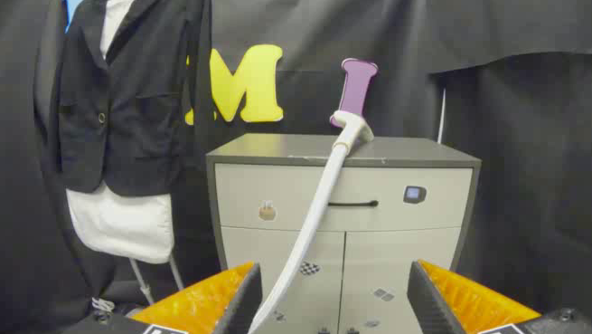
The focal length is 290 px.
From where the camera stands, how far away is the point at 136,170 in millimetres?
563

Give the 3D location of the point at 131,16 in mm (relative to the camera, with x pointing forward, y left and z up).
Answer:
(504, 403, 383)

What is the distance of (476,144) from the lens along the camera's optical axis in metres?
0.748

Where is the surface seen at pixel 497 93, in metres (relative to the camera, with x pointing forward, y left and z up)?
(0.627, -0.540, 0.226)

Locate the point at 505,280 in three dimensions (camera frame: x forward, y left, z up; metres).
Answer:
(0.589, -0.560, -0.376)

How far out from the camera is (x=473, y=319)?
3.20 inches

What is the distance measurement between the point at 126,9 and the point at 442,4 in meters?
0.981

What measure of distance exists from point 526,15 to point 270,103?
33.84 inches

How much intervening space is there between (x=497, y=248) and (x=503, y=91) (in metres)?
0.505

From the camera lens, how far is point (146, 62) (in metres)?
0.541

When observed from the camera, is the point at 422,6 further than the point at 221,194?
Yes

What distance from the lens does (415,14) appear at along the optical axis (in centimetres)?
88.8

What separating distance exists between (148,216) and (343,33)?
92.3 centimetres

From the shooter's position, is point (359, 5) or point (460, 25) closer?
point (460, 25)

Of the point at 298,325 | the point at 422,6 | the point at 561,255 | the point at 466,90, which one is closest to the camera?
the point at 561,255

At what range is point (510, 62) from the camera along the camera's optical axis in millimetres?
554

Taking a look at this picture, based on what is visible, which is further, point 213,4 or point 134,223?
point 213,4

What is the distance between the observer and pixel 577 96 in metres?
0.363

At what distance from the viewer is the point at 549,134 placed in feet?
1.513

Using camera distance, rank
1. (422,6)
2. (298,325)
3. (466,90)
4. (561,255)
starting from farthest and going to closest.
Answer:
1. (422,6)
2. (466,90)
3. (298,325)
4. (561,255)

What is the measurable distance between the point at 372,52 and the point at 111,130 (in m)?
0.897

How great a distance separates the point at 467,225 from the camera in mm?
526

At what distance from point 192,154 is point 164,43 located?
29.1 cm
